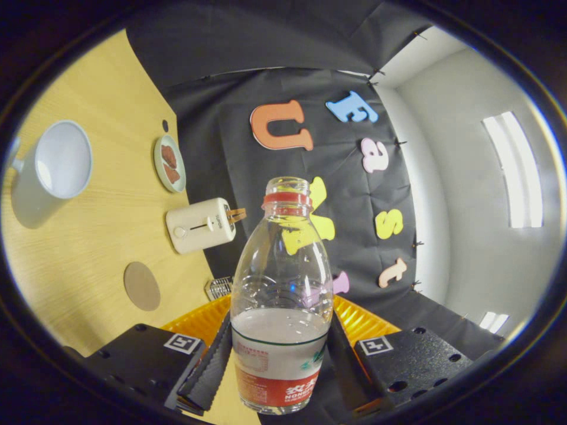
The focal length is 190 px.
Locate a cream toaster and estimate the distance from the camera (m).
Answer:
[202,225], 0.423 m

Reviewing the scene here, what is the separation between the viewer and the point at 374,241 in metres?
1.07

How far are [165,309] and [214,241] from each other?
0.22 m

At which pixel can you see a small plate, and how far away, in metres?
[170, 163], 0.539 metres

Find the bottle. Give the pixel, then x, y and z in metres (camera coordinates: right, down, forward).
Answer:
(281,295), at (-0.001, 0.046, 0.086)

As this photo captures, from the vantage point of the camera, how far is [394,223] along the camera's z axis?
1.13m

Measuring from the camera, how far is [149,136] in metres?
0.42

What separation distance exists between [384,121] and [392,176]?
48.4cm

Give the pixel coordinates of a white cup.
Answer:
(53, 168)

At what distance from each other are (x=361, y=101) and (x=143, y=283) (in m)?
1.51

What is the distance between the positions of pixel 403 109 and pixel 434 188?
1.06 m

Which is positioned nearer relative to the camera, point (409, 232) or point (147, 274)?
point (147, 274)

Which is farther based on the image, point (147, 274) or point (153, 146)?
point (153, 146)

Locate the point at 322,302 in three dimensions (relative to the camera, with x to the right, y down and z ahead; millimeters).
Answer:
(20, 53, 88)

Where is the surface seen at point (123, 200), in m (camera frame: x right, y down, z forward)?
(-0.290, -0.028, 0.261)

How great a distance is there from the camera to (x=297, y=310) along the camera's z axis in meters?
0.08

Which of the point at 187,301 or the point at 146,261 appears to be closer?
the point at 146,261

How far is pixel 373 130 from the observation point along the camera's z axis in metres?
1.08

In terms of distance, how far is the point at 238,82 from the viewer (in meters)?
0.78

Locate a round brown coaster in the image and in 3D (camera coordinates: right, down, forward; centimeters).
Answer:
[142,285], at (-23.0, 13.4, 23.0)

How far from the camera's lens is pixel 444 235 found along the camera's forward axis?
1547mm

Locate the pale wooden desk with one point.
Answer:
(93,260)

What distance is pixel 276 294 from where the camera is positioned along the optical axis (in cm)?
8.6
